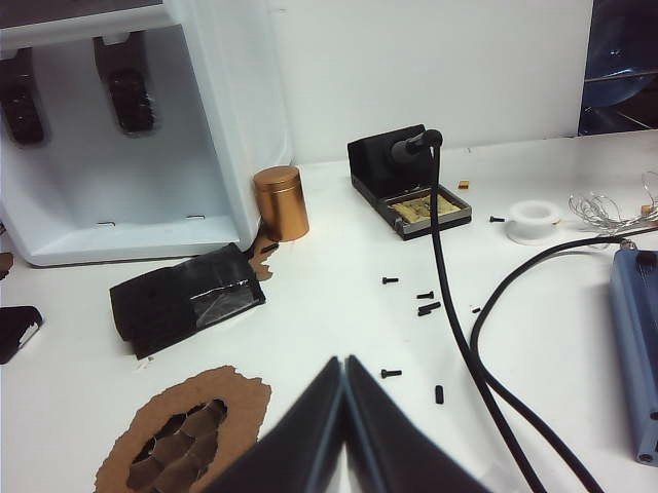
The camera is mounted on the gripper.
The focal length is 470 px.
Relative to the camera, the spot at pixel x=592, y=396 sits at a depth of 27.4 cm.
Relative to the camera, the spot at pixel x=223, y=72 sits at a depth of 39.5 cm.
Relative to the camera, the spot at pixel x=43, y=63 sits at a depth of 39.8 cm.
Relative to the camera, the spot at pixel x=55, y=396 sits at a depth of 32.9 cm.
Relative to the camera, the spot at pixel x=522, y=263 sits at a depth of 38.7 cm.
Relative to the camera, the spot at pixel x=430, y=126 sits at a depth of 63.3 cm.
